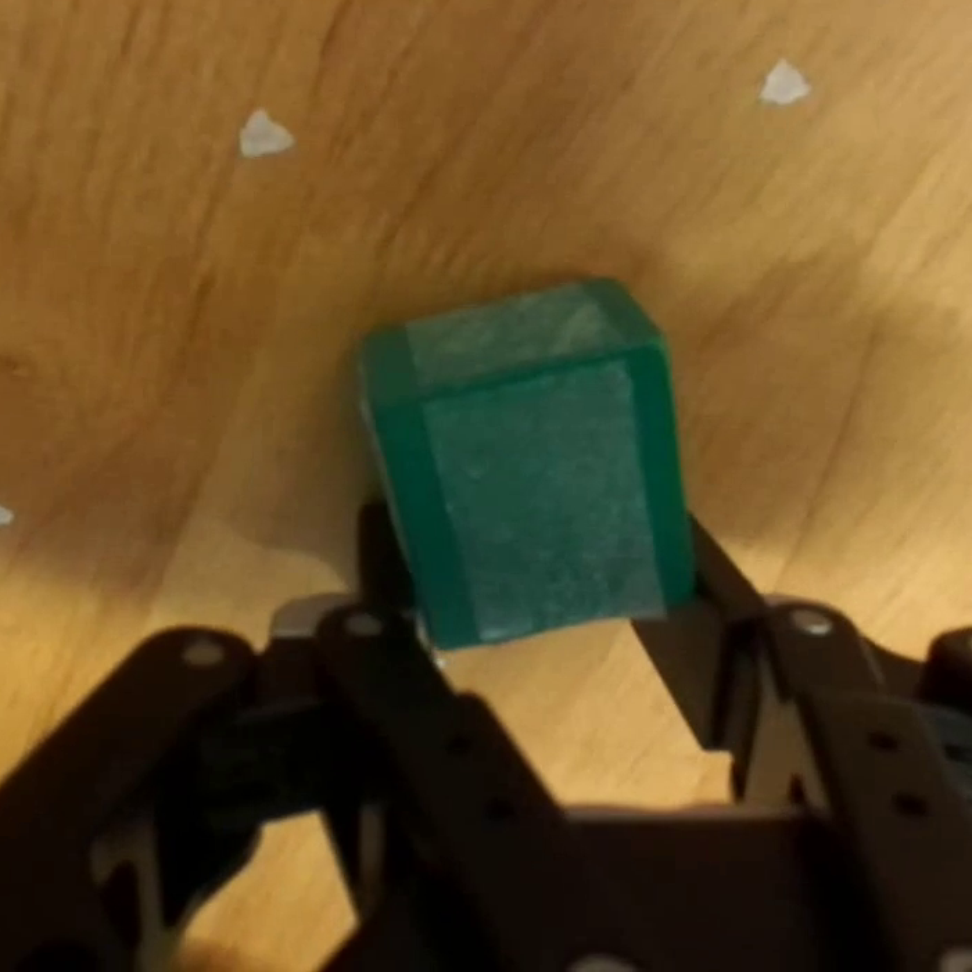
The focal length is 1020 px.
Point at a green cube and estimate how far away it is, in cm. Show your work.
Location: (545, 480)
Edges: (501, 300), (553, 629)
Apparent size = √((553 − 501)² + (629 − 300)²) = 333 px
Real size ≈ 4.7 cm
Distance from the camera = focal length × real size ÷ apparent size = 1020 × 4.7 ÷ 333 = 14.4 cm
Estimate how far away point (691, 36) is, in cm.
13.8
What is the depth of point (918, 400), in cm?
16.5
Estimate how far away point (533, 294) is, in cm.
14.7
